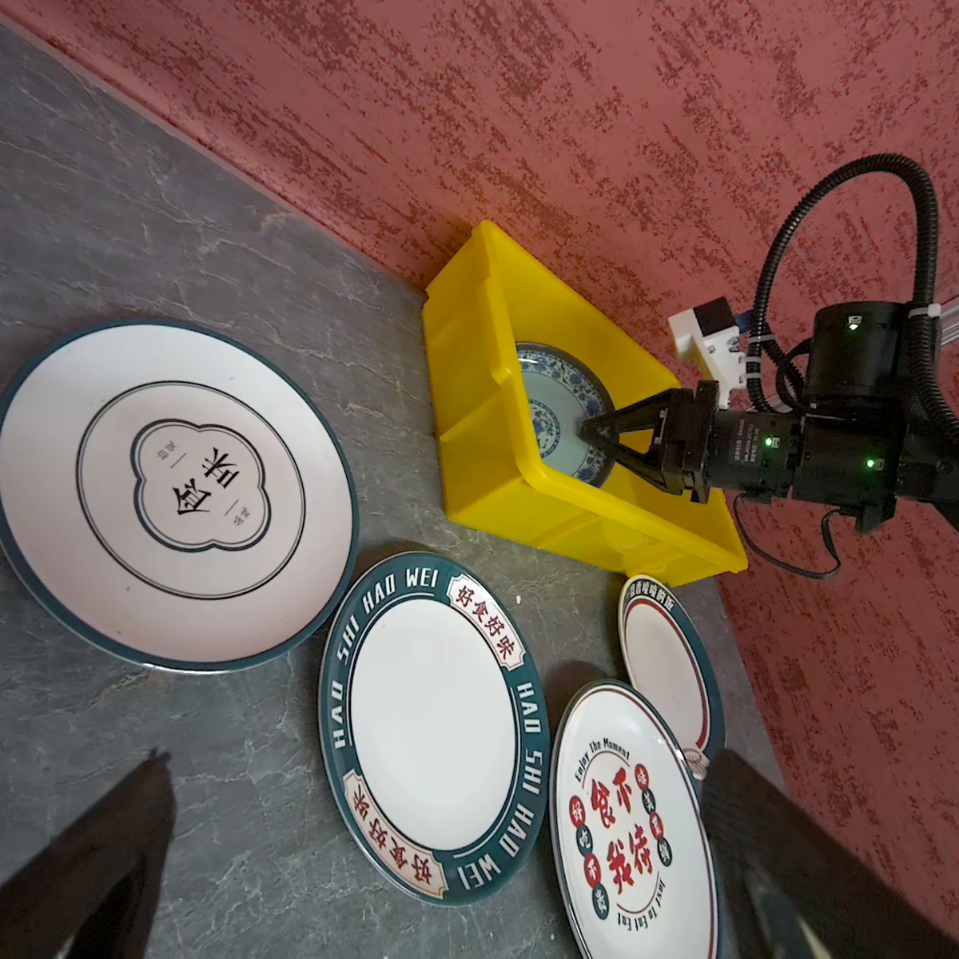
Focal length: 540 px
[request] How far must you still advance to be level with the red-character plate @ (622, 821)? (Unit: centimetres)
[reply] about 18.9 cm
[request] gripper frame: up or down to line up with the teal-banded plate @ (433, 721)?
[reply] down
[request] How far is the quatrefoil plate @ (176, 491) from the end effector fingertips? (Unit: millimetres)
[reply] about 233 mm
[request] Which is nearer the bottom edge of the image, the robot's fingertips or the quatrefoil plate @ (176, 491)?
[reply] the robot's fingertips
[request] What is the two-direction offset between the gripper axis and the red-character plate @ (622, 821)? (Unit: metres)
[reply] right: 0.139 m / down: 0.312 m
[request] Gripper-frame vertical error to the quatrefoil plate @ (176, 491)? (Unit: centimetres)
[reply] down: 4.5 cm
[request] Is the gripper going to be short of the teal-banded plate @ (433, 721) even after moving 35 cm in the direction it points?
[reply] no
